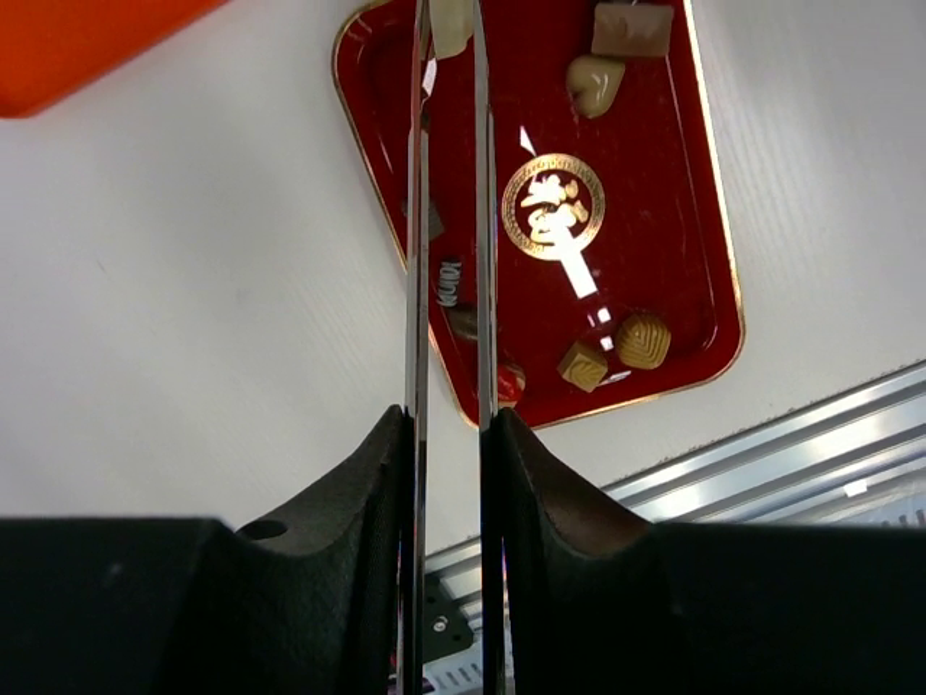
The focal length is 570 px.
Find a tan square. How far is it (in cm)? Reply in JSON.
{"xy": [583, 368], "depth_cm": 32.9}
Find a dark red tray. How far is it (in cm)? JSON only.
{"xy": [660, 252], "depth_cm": 31.5}
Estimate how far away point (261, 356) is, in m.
0.351
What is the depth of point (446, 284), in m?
0.318
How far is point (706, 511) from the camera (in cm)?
37.9
